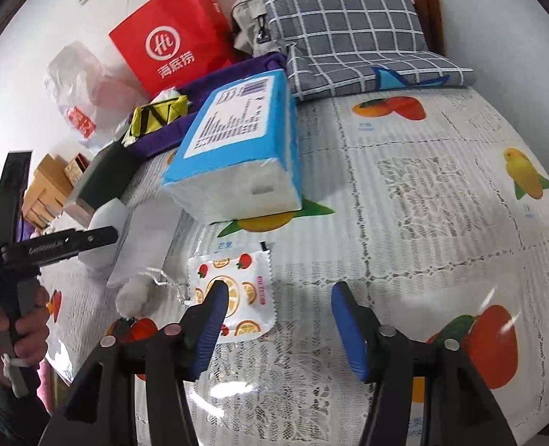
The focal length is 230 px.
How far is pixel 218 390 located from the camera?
0.11 metres

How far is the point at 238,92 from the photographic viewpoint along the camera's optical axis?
0.20 meters

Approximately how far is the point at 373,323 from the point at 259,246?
98 millimetres

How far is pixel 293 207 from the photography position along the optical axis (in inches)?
6.47

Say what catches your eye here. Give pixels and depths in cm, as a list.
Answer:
- fruit-print tablecloth (442, 205): 13.0 cm

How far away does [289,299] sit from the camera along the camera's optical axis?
13.2 centimetres

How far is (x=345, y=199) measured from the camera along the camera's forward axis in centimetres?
16.0

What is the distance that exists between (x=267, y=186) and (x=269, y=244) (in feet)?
0.13

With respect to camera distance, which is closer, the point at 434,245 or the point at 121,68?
the point at 434,245

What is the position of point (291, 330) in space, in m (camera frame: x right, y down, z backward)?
(0.010, 0.062, -0.122)

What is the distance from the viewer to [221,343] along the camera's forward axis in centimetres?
13.0

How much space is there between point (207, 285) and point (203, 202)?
60 mm

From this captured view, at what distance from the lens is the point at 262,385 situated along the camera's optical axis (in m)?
0.11

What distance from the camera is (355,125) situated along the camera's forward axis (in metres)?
0.20

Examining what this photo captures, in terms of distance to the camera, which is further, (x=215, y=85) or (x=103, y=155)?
(x=215, y=85)

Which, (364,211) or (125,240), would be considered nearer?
(364,211)

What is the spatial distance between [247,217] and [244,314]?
2.93 inches

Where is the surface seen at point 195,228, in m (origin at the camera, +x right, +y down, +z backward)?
(-0.070, 0.004, -0.193)
